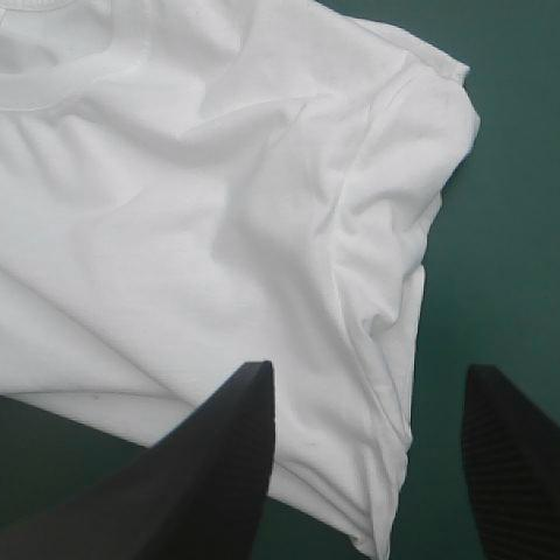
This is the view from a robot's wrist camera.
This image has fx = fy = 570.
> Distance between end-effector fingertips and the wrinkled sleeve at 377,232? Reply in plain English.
Roughly 0.193 m.
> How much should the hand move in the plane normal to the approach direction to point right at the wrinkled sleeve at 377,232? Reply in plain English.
You'd move 0.006 m to the right and 0.026 m down.
